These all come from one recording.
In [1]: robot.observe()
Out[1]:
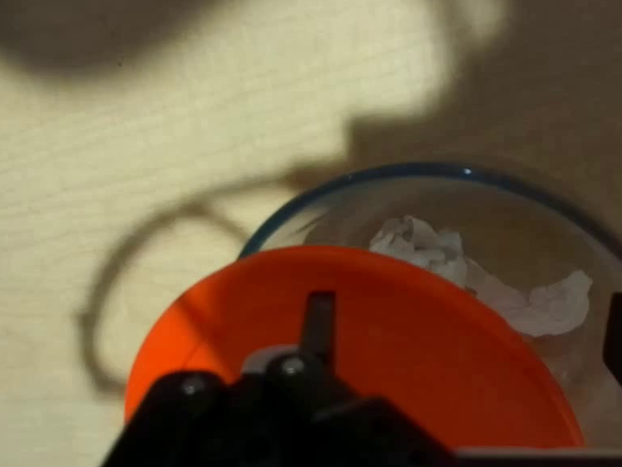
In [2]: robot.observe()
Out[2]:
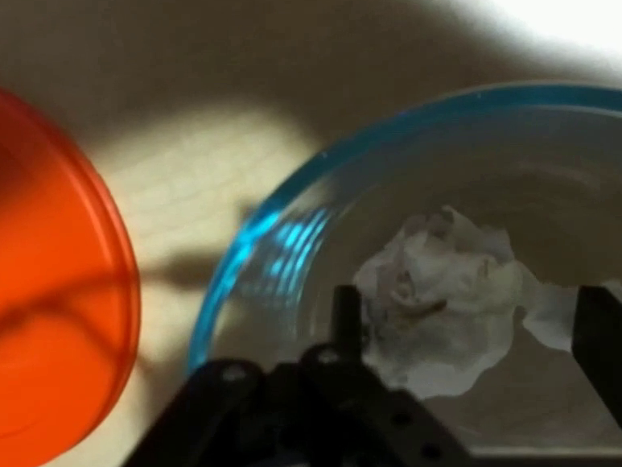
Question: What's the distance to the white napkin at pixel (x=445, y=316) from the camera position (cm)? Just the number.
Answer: 16.1

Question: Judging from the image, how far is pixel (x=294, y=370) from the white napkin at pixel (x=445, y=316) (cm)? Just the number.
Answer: 5.5

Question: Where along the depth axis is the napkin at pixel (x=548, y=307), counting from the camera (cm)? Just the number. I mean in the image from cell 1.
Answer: 22.2

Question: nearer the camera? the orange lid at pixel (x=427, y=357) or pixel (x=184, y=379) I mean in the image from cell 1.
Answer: pixel (x=184, y=379)

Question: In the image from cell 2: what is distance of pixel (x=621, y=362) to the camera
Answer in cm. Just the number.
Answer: 13.0

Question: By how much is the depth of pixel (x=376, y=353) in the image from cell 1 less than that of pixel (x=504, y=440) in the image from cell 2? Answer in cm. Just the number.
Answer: 3.6

